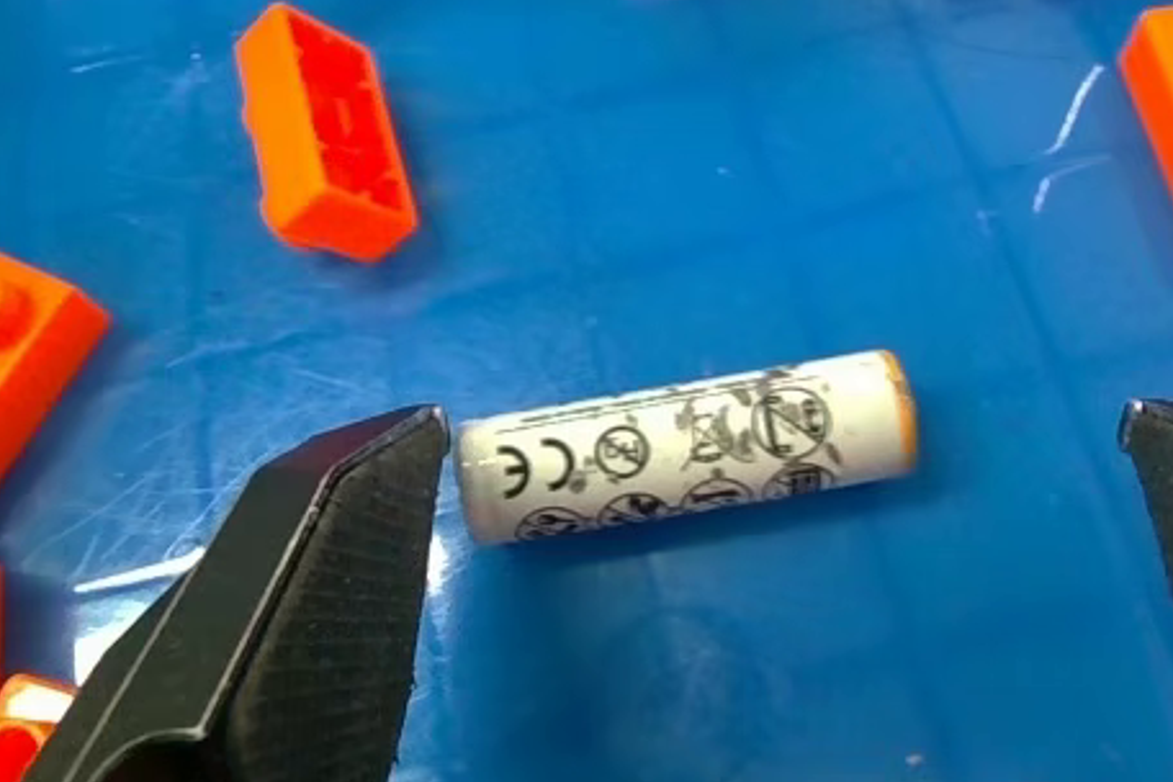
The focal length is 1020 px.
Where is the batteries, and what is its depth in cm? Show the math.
Position in the image: (685, 448)
Edges: (461, 487), (915, 409)
Apparent size = sqrt((915 - 461)**2 + (487 - 409)**2) = 461 px
Actual size ~ 4.9 cm
Depth = focal length * actual size / apparent size = 1020 * 4.9 / 461 = 10.8 cm
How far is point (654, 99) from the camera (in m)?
0.142
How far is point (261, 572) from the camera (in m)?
0.067
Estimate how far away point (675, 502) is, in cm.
10.9
